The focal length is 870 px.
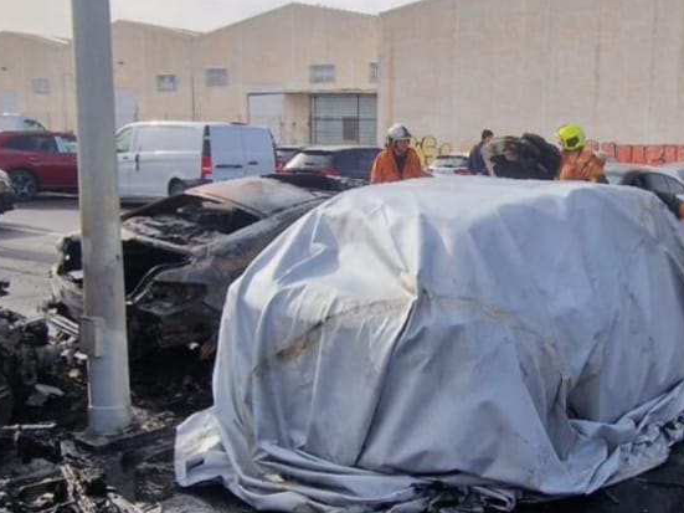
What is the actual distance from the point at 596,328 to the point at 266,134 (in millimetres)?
15947

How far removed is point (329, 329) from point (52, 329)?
285 cm

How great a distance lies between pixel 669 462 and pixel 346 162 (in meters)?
14.6

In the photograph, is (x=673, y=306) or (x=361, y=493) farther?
(x=673, y=306)

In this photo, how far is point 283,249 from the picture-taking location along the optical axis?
4917 millimetres

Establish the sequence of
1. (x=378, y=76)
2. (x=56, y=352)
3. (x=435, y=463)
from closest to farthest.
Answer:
(x=435, y=463) < (x=56, y=352) < (x=378, y=76)

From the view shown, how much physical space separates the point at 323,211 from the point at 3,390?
2090 mm

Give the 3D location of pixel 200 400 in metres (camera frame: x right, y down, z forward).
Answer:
(-0.90, 0.98, 6.22)

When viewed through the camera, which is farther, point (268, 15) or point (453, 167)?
point (268, 15)

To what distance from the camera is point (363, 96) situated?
34711 millimetres

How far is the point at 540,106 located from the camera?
27780mm

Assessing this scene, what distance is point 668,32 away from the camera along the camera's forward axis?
81.8 feet

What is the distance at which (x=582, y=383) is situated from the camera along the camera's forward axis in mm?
4485

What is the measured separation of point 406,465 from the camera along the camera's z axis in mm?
4060

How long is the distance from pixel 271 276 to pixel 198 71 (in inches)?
1401

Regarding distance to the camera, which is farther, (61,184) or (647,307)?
(61,184)

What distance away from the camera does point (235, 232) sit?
660cm

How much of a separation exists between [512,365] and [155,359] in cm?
371

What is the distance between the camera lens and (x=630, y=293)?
4.79 metres

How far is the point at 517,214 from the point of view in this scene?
4619 millimetres

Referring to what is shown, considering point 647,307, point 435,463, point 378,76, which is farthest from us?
point 378,76

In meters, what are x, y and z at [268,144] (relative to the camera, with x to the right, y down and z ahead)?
(-1.41, -2.40, 19.94)

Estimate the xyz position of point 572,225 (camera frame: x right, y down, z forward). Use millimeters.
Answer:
(1290, -177, 4737)
